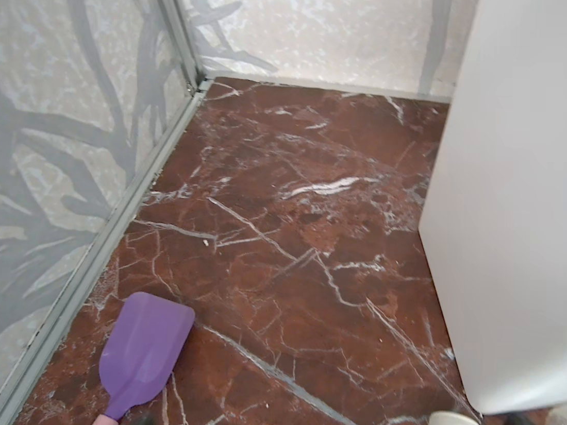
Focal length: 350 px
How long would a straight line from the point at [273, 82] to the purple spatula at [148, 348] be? Roughly 40.9 cm.
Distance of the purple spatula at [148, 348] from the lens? Roughly 32.6 cm.
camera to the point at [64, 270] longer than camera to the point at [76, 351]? Yep.
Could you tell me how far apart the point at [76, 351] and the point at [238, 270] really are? Roughly 16.4 cm.
